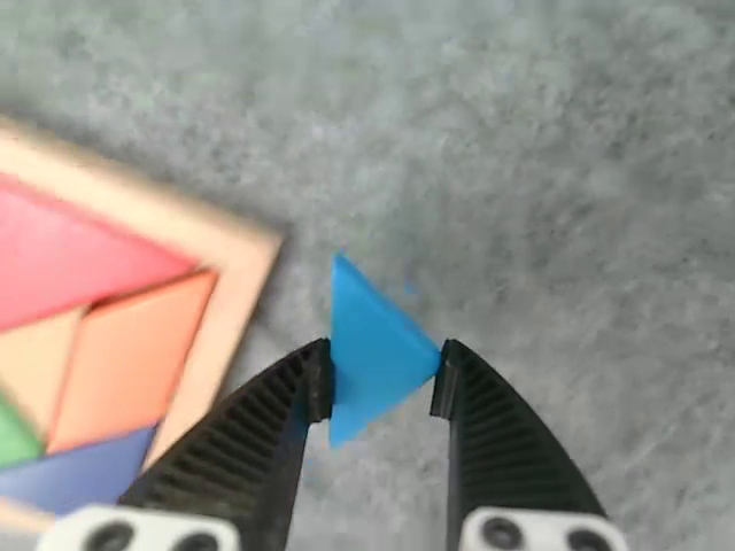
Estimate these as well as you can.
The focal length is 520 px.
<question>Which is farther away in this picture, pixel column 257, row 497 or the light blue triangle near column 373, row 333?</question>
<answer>The light blue triangle near column 373, row 333</answer>
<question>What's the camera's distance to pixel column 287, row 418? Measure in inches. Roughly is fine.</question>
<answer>4 inches</answer>
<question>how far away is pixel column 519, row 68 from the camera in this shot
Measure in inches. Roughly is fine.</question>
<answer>4 inches</answer>
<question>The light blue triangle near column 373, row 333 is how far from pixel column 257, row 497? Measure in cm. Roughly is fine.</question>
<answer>5 centimetres</answer>
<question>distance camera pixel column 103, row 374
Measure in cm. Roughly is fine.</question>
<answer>13 centimetres</answer>
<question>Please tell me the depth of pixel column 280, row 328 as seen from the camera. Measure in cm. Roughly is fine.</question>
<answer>13 centimetres</answer>
